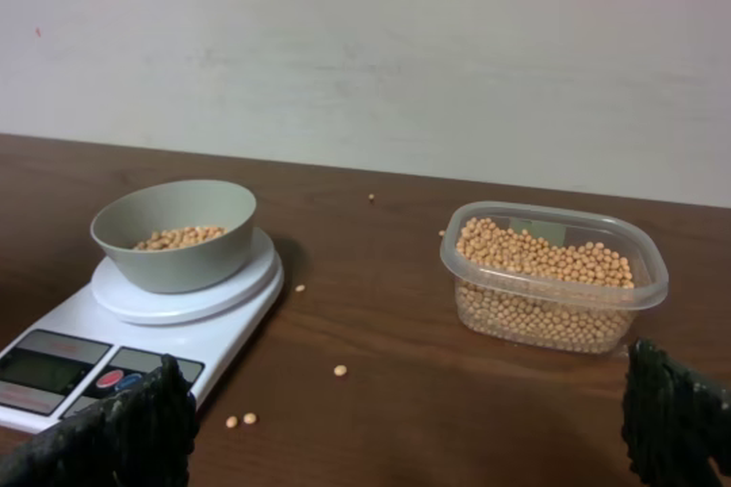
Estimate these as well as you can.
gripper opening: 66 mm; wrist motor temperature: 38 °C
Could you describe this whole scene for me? On a dark brown wooden table, a grey-green bowl holding some tan beans sits on a white digital scale at the left, while a clear plastic container holding many more stands at the right. A few loose beans are scattered on the table between them. Two dark, textured gripper fingers reach in from the lower corners, and a plain pale wall is behind.
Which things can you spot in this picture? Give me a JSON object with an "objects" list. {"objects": ["digital scale", "grey-green bowl", "clear plastic container", "small round tan beans", "dark gripper fingers", "brown wooden table", "pale wall"]}
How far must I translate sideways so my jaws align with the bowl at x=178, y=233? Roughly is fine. 19 cm to the left
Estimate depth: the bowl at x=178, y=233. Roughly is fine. around 38 cm
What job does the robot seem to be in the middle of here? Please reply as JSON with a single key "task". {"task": "weighing out dried beans from a container into a bowl on a scale"}
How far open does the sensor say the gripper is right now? The gripper opening reads 66 mm.
